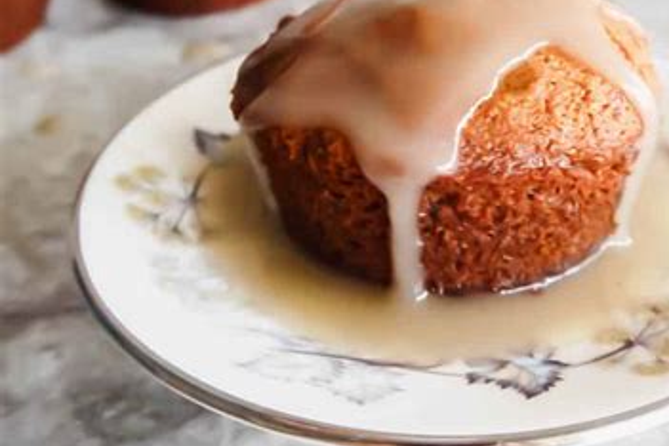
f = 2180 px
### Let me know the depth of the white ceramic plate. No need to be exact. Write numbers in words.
Forty-three centimetres

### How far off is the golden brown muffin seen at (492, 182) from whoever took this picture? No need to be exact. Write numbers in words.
Forty-six centimetres

